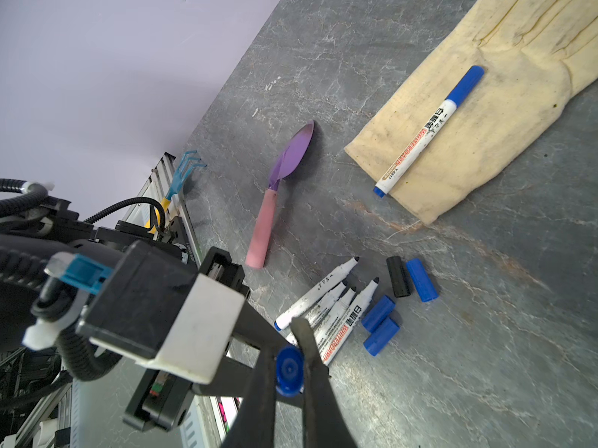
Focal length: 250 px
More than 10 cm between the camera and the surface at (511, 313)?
Yep.

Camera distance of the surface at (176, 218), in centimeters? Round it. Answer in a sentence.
The surface at (176, 218) is at a depth of 50 cm.

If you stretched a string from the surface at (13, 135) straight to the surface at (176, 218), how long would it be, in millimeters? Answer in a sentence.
From the surface at (13, 135) to the surface at (176, 218) it is 362 mm.

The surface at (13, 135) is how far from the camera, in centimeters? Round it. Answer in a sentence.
Along the camera's viewing axis, the surface at (13, 135) is 47 cm out.

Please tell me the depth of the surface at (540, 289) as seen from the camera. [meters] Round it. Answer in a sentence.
The surface at (540, 289) is at a depth of 0.19 m.

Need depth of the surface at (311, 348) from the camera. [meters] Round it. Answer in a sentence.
Relative to the camera, the surface at (311, 348) sits at a depth of 0.09 m.

